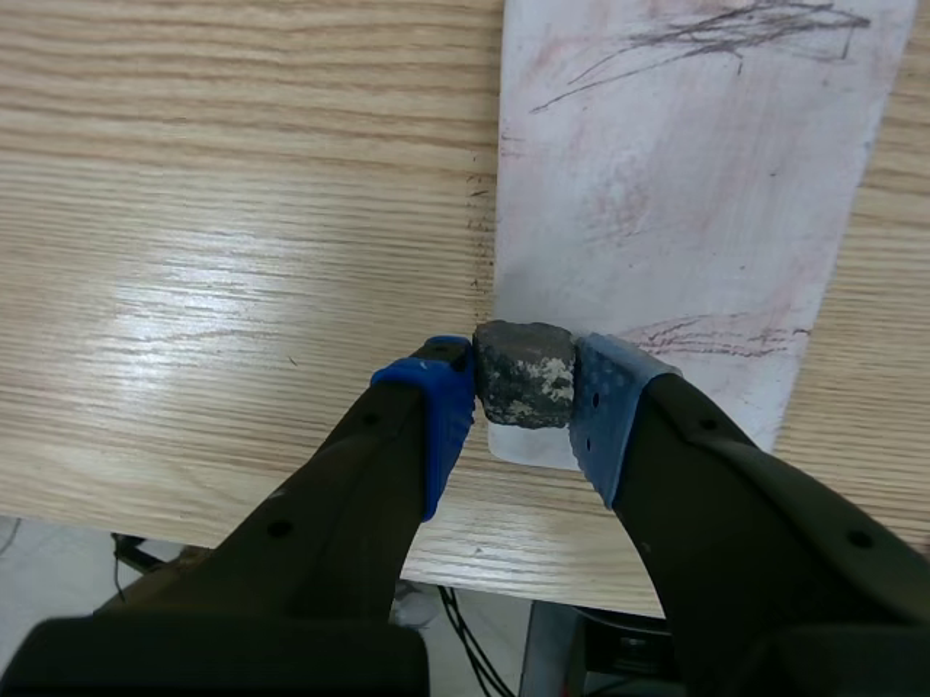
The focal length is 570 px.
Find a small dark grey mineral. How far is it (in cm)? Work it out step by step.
Location: (526, 375)
Edge pixels: (475, 372), (572, 377)
Apparent size = sqrt((572 - 475)**2 + (377 - 372)**2) = 97 px
Actual size ~ 2.3 cm
Distance from the camera = focal length * actual size / apparent size = 570 * 2.3 / 97 = 13.5 cm
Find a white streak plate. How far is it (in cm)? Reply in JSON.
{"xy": [683, 174], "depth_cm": 10.0}
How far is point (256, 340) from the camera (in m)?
0.142
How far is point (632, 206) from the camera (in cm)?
10.4
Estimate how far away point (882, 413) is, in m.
0.126
